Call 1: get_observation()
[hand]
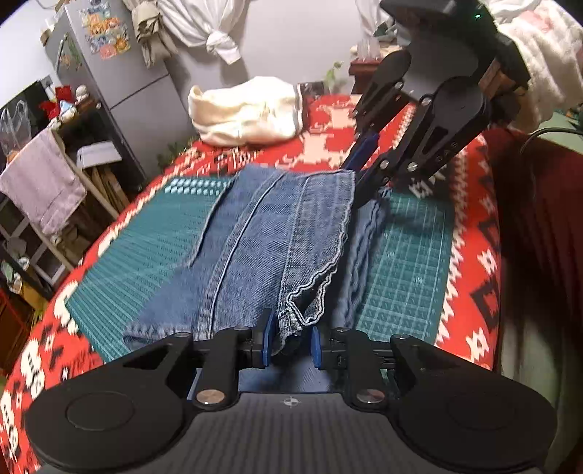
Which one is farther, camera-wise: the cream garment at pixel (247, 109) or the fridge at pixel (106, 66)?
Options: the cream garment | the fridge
the fridge
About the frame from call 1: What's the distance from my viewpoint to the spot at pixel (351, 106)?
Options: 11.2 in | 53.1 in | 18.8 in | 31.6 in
18.8 in
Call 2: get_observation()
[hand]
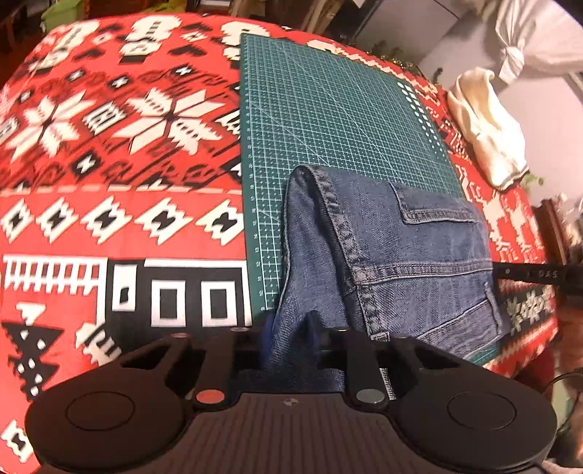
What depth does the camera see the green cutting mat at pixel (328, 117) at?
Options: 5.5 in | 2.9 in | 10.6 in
10.6 in
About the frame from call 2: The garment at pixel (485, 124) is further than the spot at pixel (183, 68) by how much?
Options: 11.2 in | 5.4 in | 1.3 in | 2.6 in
5.4 in
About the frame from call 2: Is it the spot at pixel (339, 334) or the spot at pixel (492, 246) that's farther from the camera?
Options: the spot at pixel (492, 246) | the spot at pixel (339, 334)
the spot at pixel (492, 246)
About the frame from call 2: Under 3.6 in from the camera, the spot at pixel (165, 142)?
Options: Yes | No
No
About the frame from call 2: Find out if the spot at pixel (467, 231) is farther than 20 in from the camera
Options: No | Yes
No
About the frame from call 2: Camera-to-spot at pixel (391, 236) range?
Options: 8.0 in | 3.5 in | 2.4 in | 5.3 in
8.0 in
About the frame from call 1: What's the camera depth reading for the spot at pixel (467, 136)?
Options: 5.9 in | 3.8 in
5.9 in
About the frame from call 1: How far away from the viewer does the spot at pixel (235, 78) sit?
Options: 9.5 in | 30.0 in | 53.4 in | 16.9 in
53.4 in
